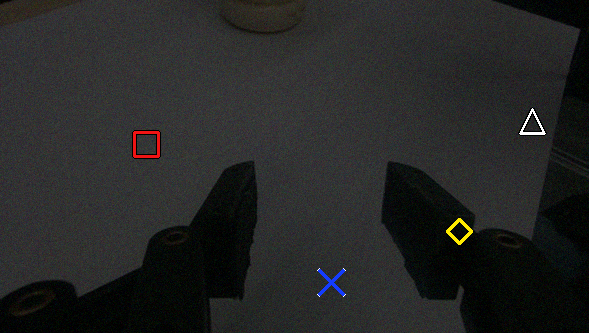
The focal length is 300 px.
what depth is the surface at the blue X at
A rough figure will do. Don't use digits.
Seven inches

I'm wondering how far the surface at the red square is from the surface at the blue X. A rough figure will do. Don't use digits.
Seven inches

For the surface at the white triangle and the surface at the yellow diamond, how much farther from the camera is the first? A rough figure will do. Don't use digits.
Nine inches

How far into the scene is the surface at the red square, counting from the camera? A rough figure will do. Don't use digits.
Nine inches

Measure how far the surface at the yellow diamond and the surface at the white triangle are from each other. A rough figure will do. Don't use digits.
Twelve inches

